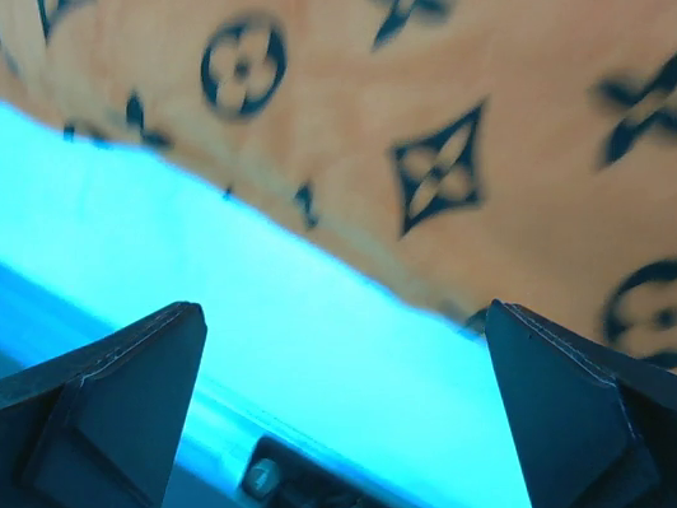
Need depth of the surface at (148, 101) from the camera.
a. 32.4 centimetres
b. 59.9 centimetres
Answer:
a. 32.4 centimetres
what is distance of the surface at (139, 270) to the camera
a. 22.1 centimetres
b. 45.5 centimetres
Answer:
b. 45.5 centimetres
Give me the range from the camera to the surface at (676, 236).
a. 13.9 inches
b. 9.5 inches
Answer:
b. 9.5 inches
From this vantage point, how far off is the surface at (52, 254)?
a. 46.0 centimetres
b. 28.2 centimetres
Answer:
a. 46.0 centimetres
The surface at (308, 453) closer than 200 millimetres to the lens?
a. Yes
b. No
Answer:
b. No
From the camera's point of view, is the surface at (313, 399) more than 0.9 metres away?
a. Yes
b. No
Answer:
b. No
